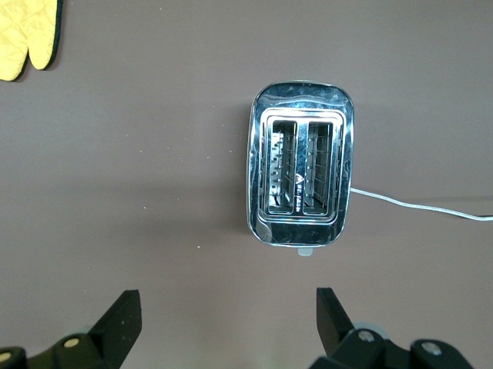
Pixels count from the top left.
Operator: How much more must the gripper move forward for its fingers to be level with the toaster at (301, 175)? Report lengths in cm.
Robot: about 27.9 cm
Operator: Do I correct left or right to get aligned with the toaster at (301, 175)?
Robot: right
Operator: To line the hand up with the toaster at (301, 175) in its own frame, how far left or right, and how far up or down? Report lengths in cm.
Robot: right by 9.1 cm, up by 4.2 cm
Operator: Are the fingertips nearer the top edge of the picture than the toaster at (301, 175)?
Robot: no
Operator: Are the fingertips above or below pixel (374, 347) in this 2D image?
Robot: above
